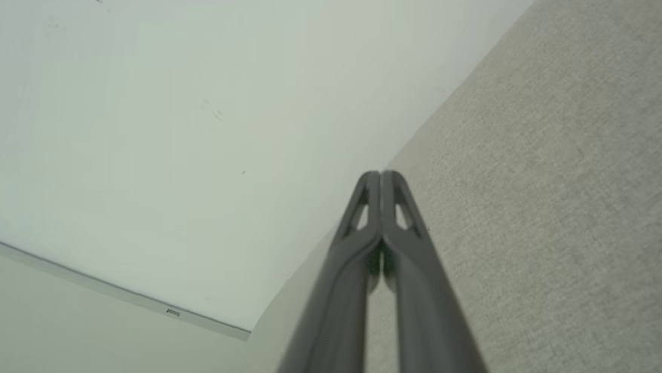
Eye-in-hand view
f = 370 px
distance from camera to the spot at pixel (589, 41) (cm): 23
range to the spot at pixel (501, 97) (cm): 30
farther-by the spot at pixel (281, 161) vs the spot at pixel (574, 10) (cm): 51
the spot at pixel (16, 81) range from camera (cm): 74
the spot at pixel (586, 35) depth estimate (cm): 23
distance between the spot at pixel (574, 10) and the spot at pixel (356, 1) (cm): 36
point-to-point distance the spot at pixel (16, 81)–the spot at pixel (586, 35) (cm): 94
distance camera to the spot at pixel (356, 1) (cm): 55
